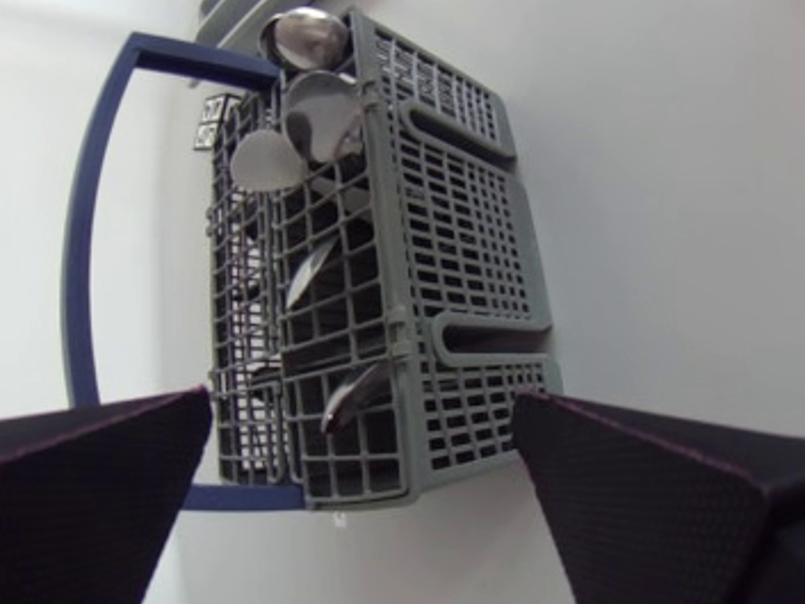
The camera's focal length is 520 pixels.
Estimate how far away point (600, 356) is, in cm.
23.3
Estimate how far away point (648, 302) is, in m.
0.218
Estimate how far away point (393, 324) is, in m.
0.175
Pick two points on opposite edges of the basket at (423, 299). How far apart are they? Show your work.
Actual size ≈ 17.6 cm
Edges: (214, 271), (534, 243)
Size in pixels = √((534 - 214)² + (271 - 243)²) = 321 px
